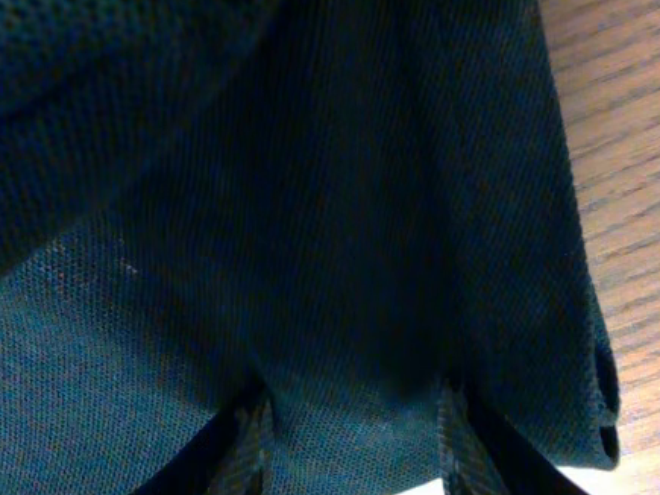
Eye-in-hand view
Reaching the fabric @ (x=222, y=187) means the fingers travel 2.0 cm to the left, 4.6 cm up and 0.2 cm forward.
